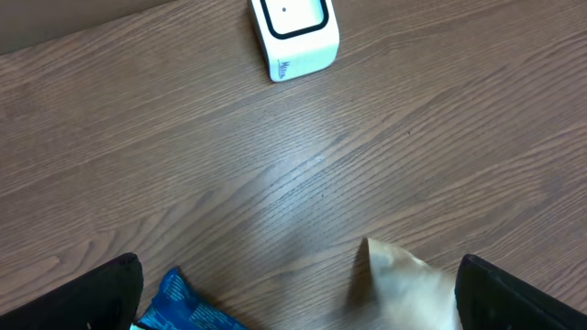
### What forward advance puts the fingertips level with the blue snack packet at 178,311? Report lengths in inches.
5.4 in

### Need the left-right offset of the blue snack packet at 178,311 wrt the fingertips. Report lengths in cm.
Left by 12.0 cm

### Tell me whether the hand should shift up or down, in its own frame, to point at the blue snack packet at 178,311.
Down

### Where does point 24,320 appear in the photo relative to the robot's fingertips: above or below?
Below

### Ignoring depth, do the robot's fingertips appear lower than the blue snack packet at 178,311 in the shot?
No

